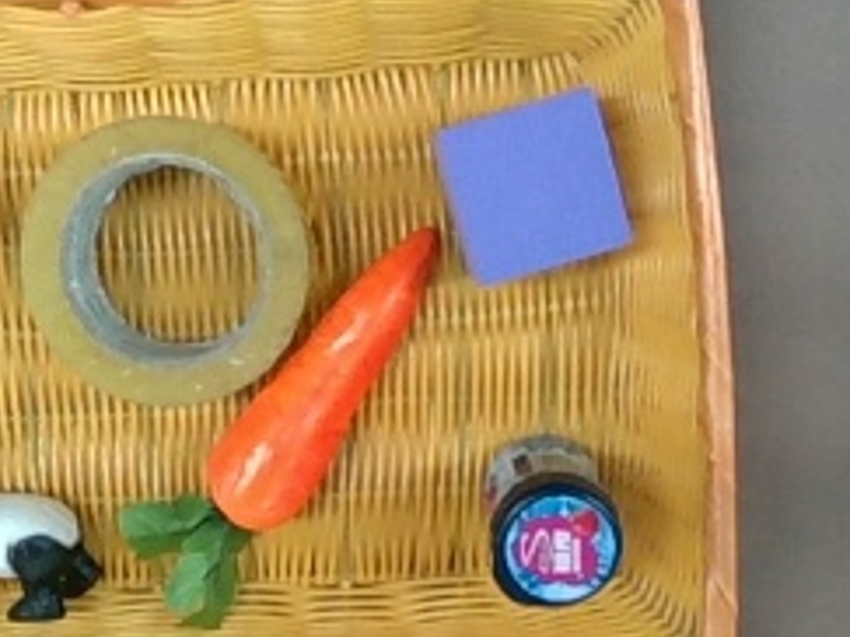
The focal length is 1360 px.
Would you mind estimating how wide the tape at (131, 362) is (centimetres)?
Looks like 11.0 centimetres.
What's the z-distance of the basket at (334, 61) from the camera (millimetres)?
That's 549 millimetres.
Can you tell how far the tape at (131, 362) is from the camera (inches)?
20.6 inches.
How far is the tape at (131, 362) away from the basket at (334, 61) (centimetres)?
About 14.6 centimetres, straight-line.
